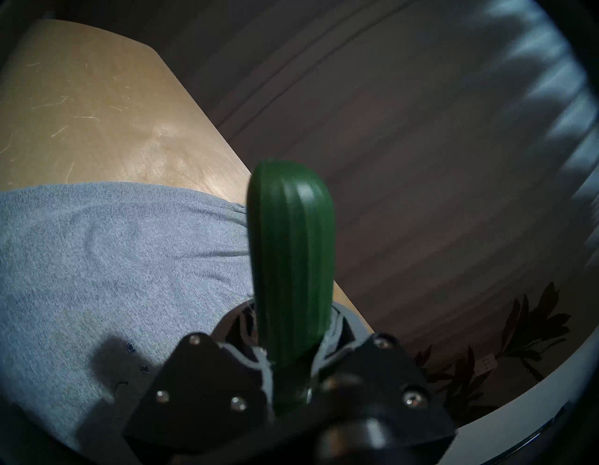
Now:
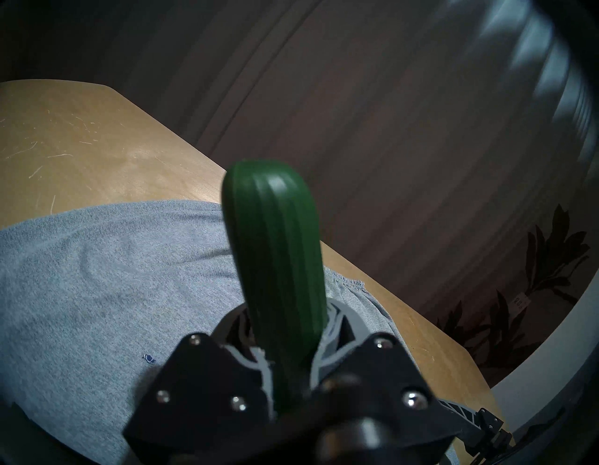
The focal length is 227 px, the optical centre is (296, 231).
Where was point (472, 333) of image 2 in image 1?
[434, 378]
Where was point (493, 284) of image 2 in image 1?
[467, 338]
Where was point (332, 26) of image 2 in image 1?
[386, 48]
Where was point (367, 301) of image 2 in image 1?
hidden
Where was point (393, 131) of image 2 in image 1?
[415, 167]
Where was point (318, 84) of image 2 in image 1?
[356, 100]
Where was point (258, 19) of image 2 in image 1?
[317, 19]
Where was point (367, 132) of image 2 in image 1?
[390, 160]
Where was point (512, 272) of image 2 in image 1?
[488, 332]
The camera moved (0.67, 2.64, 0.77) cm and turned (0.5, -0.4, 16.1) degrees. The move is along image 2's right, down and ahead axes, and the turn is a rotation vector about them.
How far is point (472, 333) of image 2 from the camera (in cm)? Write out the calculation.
In image 1: (434, 378)
Lens distortion: too large to triangulate
Estimated depth ≈ 104.1 cm
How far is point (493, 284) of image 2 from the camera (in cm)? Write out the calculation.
In image 1: (467, 338)
Lens distortion: too large to triangulate
Estimated depth ≈ 122.4 cm
